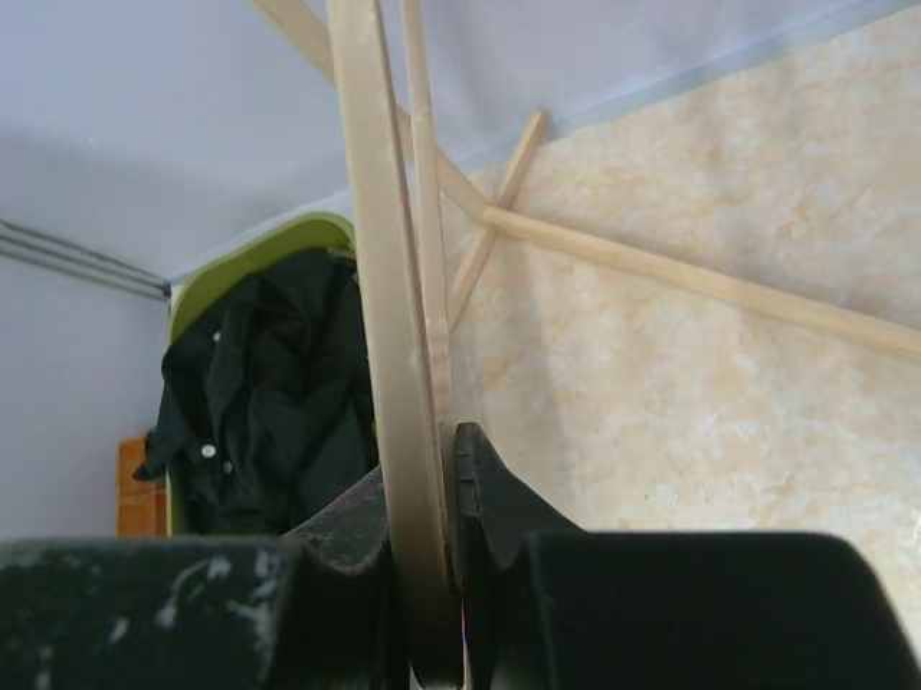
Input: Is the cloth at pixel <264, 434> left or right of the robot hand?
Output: left
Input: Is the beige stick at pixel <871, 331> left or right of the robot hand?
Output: right
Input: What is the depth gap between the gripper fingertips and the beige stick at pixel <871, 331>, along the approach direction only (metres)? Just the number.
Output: 0.217
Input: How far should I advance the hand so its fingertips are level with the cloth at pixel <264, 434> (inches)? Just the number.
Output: 6.9
